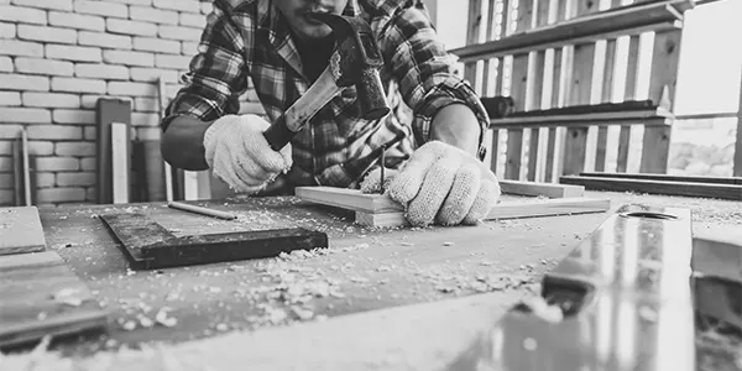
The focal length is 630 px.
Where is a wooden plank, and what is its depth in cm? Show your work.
Pixel: (507, 212)
Endpoints: (356, 221), (609, 204)
Apparent size = √((609 - 356)² + (221 - 204)²) = 254 px
Actual size ≈ 36.7 cm
Distance = focal length × actual size / apparent size = 630 × 36.7 / 254 = 91.0 cm
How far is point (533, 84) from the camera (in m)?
2.328
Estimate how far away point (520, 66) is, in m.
2.377
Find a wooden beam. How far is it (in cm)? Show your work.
Pixel: (589, 119)
Endpoints: (490, 123), (670, 116)
Apparent size = √((670 - 490)² + (123 - 116)²) = 180 px
Actual size ≈ 53.9 cm
Distance = focal length × actual size / apparent size = 630 × 53.9 / 180 = 188.7 cm
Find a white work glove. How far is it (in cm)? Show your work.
Pixel: (439, 186)
Endpoints: (364, 179), (500, 192)
Apparent size = √((500 - 364)² + (192 - 179)²) = 137 px
Actual size ≈ 17.2 cm
Distance = focal length × actual size / apparent size = 630 × 17.2 / 137 = 79.1 cm
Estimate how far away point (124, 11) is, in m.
2.205
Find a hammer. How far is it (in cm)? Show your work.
Pixel: (338, 78)
Endpoints: (277, 150), (374, 37)
Apparent size = √((374 - 277)² + (150 - 37)²) = 149 px
Actual size ≈ 18.6 cm
Distance = focal length × actual size / apparent size = 630 × 18.6 / 149 = 78.6 cm
